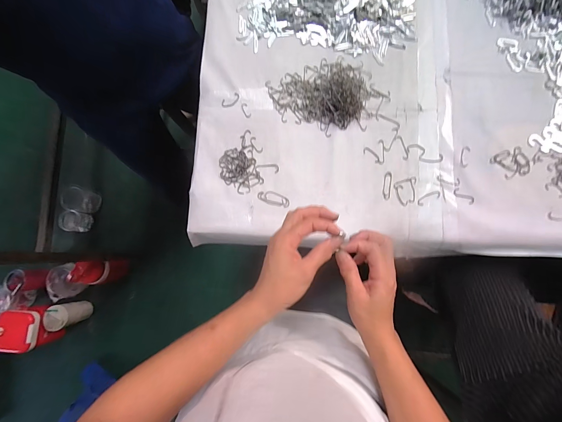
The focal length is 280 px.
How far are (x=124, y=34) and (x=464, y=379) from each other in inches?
37.51

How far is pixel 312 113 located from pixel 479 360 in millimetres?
544

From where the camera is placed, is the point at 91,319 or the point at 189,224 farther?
the point at 91,319

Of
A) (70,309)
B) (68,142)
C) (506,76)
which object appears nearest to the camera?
(506,76)

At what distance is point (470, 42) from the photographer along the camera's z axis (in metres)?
0.538

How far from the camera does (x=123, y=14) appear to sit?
0.561 meters

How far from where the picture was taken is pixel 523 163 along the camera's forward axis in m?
0.498

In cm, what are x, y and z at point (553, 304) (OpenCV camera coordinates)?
(59.0, 20.3, 60.7)

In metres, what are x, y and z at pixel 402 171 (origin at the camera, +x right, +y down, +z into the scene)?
(0.220, -0.071, 0.506)

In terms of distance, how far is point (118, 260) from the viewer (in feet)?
3.842

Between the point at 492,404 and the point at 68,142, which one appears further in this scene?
the point at 68,142

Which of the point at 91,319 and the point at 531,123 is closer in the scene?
the point at 531,123

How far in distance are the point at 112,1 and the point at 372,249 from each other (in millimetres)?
658

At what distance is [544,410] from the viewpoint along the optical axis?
0.435 m

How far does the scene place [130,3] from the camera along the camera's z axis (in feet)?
1.813

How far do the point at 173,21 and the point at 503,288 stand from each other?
0.874 m

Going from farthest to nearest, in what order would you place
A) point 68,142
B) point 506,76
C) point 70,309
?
point 68,142
point 70,309
point 506,76

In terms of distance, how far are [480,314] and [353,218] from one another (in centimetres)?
31.1

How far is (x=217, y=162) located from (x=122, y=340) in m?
1.135

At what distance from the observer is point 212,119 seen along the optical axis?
0.538m

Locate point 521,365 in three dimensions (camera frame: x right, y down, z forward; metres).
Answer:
(0.404, 0.259, 0.470)

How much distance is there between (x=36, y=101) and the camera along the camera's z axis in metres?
1.331

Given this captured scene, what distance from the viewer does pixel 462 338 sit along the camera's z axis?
1.768ft
